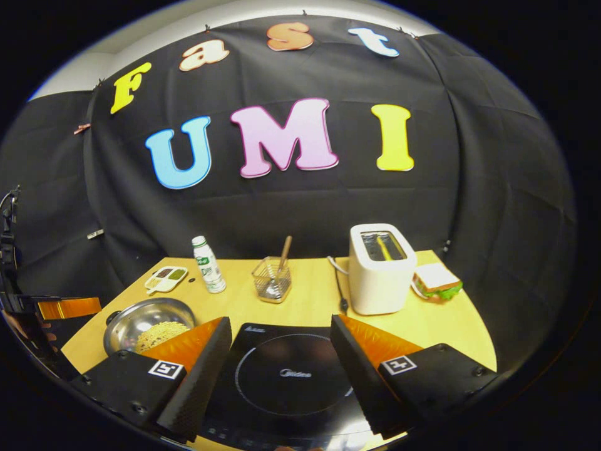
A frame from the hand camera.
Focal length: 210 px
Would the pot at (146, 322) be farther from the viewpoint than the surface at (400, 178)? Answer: no
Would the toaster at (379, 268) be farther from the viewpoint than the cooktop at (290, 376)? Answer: yes
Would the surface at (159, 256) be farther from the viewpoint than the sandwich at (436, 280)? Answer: yes
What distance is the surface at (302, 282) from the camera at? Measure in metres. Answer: 0.59 metres
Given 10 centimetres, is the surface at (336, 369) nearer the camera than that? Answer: no
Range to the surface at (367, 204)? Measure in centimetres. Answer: 77 centimetres
